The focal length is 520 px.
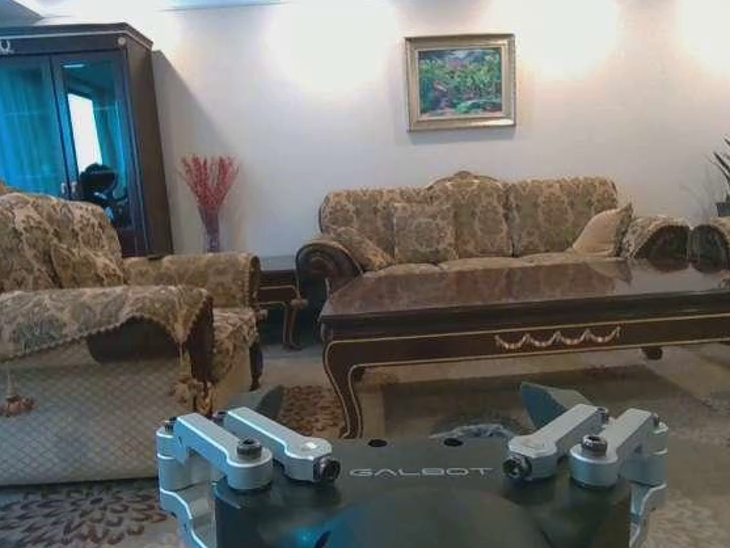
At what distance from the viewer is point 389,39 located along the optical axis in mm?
3700

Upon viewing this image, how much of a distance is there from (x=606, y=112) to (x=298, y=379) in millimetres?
2956

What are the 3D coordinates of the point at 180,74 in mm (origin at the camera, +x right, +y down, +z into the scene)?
(-1325, -1436, 3732)

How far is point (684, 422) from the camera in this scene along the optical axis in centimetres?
189.6

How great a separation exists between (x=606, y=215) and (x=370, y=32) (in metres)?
2.08

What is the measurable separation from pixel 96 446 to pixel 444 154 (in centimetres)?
297.1

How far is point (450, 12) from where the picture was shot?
3.67 metres

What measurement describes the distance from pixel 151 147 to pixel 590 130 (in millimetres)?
3168

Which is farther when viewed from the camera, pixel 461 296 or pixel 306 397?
pixel 306 397

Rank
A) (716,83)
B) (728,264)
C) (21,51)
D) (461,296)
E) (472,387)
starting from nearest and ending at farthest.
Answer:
(461,296)
(472,387)
(728,264)
(21,51)
(716,83)

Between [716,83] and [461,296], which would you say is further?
[716,83]

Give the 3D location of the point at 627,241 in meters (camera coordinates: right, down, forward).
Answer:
(1.586, -0.194, 3.076)

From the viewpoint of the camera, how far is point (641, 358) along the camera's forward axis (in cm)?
262.2

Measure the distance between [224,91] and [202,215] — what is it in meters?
0.92

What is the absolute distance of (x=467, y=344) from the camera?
1.85 metres

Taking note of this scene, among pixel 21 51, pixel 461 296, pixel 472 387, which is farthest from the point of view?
pixel 21 51

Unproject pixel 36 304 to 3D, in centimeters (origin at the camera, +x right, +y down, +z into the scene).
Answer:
(-95.1, 9.0, 150.8)

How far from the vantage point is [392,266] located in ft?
10.77

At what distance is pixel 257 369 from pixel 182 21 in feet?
8.66

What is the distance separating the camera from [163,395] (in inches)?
64.93

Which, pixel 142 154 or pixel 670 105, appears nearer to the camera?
pixel 142 154

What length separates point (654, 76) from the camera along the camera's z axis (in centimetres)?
372.1

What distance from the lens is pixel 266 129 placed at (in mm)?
3783
